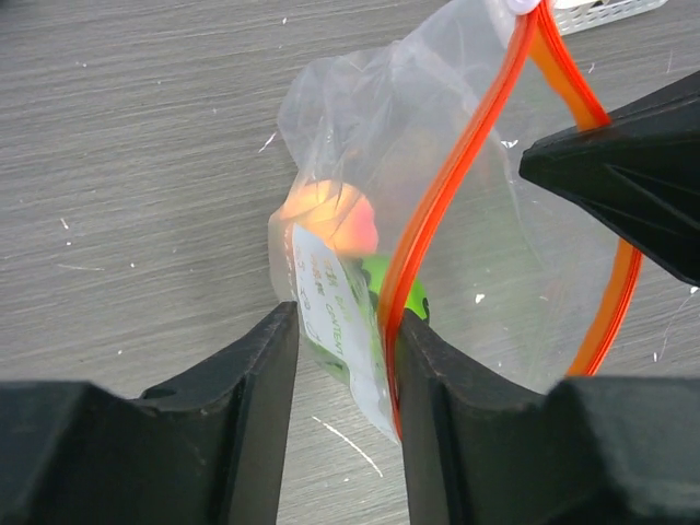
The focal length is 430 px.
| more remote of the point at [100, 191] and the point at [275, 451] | The point at [100, 191]. |
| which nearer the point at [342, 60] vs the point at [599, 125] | The point at [599, 125]. |
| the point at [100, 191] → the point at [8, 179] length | 7cm. |
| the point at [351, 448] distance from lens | 36cm. |
